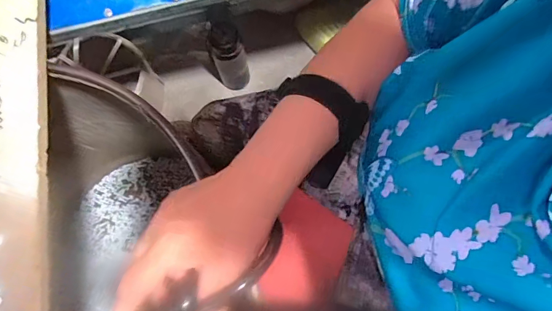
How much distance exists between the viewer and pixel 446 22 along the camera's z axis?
25.4cm

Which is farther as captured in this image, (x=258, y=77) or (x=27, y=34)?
(x=258, y=77)

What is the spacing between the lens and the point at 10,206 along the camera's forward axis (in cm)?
38.6

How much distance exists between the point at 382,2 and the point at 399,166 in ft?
0.45

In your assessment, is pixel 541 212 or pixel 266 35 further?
pixel 266 35

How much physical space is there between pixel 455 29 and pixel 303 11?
0.81m

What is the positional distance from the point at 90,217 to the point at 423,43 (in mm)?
949

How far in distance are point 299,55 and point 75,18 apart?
2.334ft

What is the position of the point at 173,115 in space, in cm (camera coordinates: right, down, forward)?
(-29.1, -11.2, 105.8)

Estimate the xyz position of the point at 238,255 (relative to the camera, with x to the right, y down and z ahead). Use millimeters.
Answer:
(-24, 63, 236)

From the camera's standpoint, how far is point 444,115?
23.1 cm

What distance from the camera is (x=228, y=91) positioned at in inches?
41.88

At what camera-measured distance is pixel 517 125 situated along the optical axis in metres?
0.20

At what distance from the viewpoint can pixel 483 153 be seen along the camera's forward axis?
0.21 metres

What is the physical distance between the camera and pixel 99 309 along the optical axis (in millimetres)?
869

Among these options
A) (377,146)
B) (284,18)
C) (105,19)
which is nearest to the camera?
(377,146)

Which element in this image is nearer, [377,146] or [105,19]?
[377,146]

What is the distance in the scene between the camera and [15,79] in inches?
16.13

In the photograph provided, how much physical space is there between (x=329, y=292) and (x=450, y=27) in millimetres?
357

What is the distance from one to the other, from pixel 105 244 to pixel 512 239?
37.47 inches

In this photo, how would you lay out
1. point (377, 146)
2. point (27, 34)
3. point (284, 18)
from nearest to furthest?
1. point (377, 146)
2. point (27, 34)
3. point (284, 18)

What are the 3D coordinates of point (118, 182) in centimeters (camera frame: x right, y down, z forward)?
(-41.9, 7.1, 99.4)

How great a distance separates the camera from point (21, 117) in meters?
0.40
